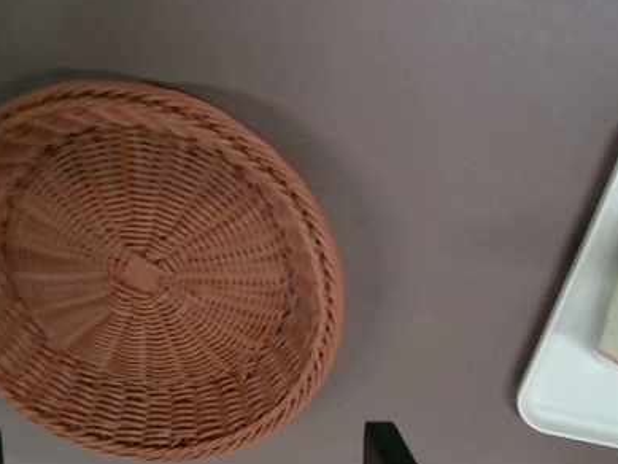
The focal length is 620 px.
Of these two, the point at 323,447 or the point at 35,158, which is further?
the point at 323,447

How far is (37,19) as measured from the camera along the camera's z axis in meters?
0.39

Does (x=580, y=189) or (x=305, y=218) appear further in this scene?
(x=580, y=189)

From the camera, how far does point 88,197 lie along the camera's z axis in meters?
0.43

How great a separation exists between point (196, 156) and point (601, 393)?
355 millimetres

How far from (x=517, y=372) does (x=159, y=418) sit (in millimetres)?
281

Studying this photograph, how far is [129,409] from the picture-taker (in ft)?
1.59

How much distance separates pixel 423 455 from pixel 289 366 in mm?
161

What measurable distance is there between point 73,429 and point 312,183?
0.27m

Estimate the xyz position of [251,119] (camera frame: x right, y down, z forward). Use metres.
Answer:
(-0.039, -0.075, 0.413)

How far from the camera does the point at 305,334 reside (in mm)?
433

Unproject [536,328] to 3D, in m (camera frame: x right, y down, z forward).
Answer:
(0.168, 0.071, 0.470)

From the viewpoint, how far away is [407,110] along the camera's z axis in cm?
40.6

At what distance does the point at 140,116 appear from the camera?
378 mm

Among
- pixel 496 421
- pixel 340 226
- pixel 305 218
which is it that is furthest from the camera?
pixel 496 421

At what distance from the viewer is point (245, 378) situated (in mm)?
477

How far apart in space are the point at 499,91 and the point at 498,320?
17.1cm

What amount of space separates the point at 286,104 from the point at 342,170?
59 millimetres

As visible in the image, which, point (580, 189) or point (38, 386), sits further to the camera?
point (38, 386)

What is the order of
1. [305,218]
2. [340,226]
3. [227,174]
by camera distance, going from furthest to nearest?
[340,226]
[227,174]
[305,218]

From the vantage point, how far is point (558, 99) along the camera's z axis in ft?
1.31

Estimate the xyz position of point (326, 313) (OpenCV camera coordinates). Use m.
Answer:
(0.011, 0.053, 0.406)

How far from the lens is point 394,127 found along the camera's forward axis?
16.18 inches
